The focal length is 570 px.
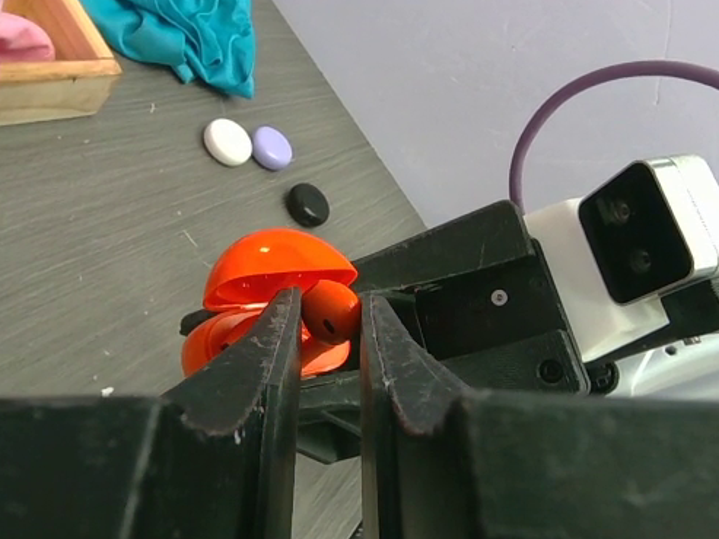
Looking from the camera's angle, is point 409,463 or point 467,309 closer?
point 409,463

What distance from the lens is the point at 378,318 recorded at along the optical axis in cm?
12.3

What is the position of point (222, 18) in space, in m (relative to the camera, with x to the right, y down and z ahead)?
(-0.147, -0.270, 0.591)

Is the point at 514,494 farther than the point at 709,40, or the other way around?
the point at 709,40

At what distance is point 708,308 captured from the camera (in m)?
0.186

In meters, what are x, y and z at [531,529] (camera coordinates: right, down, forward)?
(0.009, 0.014, 0.031)

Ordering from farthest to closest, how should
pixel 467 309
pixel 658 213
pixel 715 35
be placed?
pixel 715 35 > pixel 467 309 > pixel 658 213

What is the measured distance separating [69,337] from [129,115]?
0.216 metres

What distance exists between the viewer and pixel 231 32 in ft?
1.910

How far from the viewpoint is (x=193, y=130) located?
53.2cm

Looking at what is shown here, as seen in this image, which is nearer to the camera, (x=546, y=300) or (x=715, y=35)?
(x=546, y=300)

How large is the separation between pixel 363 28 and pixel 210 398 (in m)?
0.785

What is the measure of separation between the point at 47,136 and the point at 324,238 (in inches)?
11.11

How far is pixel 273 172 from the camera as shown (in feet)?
1.944

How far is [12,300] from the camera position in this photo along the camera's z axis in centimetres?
34.0

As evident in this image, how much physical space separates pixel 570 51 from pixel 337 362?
0.640 metres

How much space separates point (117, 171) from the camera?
44.5cm

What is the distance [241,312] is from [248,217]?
39.1 cm

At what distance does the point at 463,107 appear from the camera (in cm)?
75.6

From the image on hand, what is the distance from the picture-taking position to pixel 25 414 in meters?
0.034

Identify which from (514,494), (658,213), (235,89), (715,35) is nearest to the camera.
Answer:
(514,494)

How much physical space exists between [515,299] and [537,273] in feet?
0.039

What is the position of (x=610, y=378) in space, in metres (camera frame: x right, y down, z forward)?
(0.129, 0.056, 0.303)
